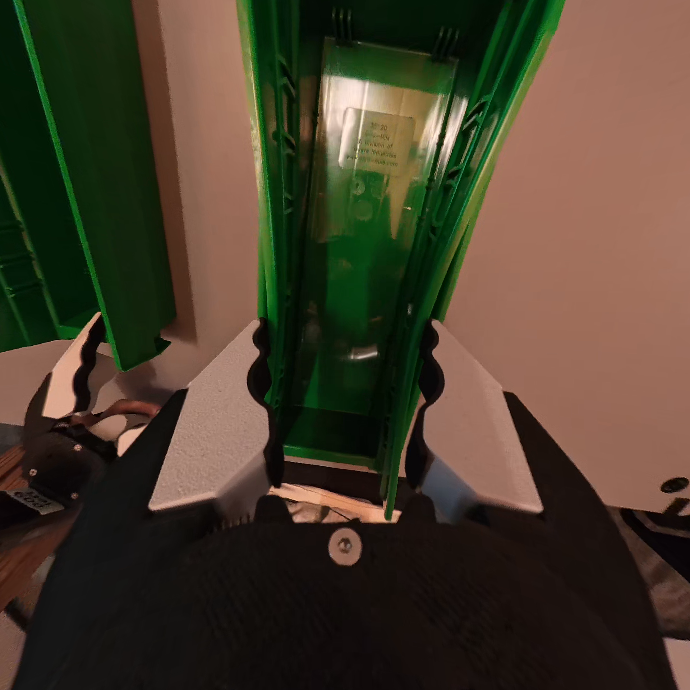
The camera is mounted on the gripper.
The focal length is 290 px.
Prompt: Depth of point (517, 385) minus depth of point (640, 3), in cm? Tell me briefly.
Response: Just about 15.3 centimeters.

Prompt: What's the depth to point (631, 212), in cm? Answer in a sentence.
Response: It's roughly 25.4 centimeters from the lens.

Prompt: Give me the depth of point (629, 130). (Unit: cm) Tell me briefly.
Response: 22.7 centimeters.

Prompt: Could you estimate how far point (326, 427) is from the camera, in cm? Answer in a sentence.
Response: That's 22.9 centimeters.

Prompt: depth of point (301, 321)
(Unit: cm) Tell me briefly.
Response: Around 21.1 centimeters.

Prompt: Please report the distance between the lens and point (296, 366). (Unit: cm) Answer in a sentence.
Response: I'd estimate 22.6 centimeters.

